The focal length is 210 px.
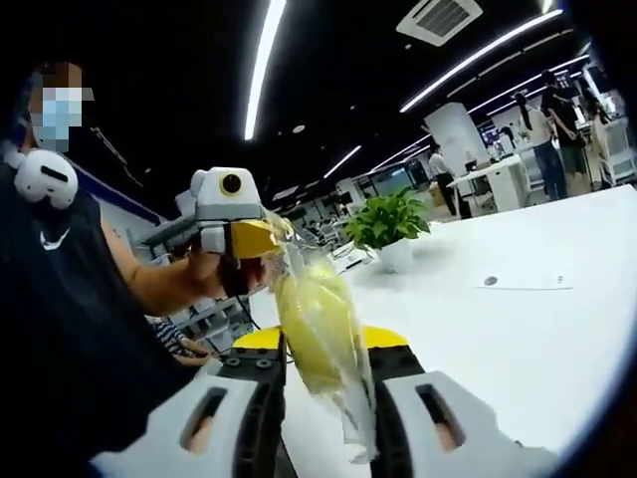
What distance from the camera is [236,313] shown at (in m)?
3.042

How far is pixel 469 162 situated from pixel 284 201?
469.6cm

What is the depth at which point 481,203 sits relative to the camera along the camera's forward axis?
3078 mm

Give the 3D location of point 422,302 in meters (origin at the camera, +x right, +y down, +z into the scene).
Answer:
(0.286, 0.186, 0.520)

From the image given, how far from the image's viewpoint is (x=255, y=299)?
1.508 m

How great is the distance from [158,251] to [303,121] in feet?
10.255

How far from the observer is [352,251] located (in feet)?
5.195

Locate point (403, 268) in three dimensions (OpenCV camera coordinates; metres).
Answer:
(0.338, 0.131, 0.802)

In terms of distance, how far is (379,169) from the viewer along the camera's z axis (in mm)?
5194

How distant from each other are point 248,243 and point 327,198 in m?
5.444

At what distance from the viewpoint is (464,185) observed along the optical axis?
3.556 metres

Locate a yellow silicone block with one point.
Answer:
(314, 324)

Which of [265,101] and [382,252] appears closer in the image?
[382,252]

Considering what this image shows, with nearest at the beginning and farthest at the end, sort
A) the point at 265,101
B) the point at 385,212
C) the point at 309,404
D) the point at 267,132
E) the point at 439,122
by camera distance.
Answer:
1. the point at 309,404
2. the point at 385,212
3. the point at 265,101
4. the point at 267,132
5. the point at 439,122

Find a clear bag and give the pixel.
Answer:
[333, 373]

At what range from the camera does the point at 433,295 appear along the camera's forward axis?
1.699 ft

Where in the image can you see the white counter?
(518, 339)

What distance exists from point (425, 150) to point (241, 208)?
19.988 ft

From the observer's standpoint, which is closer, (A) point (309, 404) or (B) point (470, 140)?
(A) point (309, 404)

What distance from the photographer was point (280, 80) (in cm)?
200.9
